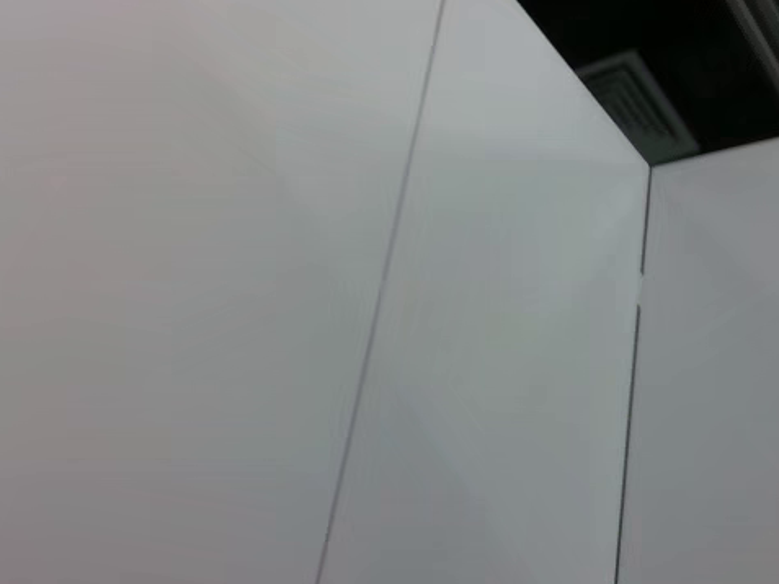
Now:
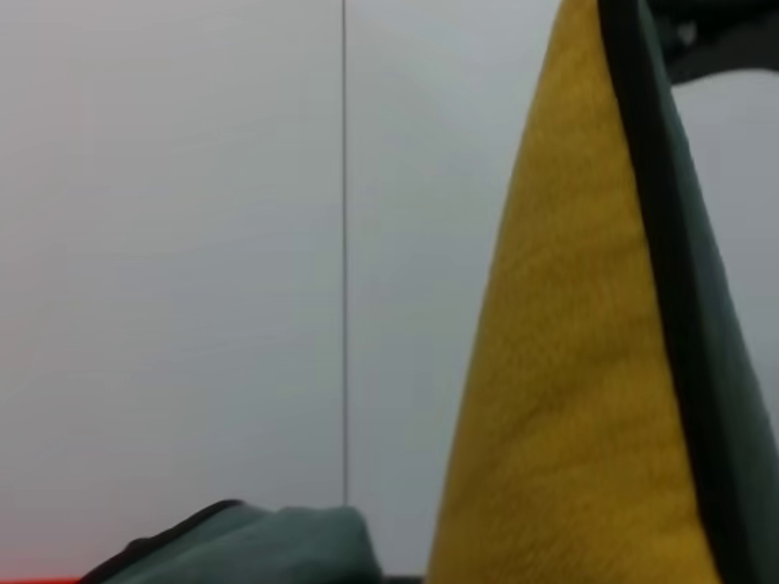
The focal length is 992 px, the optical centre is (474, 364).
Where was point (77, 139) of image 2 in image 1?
[104, 438]
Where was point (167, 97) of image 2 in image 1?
[194, 408]
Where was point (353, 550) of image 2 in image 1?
out of view
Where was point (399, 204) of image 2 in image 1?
[379, 531]
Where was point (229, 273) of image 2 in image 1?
[208, 580]
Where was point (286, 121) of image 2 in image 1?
[294, 442]
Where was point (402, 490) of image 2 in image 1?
out of view
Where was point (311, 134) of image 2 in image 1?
[313, 456]
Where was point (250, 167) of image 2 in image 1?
[252, 480]
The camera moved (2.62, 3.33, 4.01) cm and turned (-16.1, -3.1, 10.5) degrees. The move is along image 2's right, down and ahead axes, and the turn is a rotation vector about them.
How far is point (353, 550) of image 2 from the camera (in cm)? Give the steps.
Same point in image 1: out of view, so can't triangulate
Depth ≈ 38.3 cm
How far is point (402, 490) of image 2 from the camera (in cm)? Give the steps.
Same point in image 1: out of view, so can't triangulate
Depth ≈ 63.1 cm
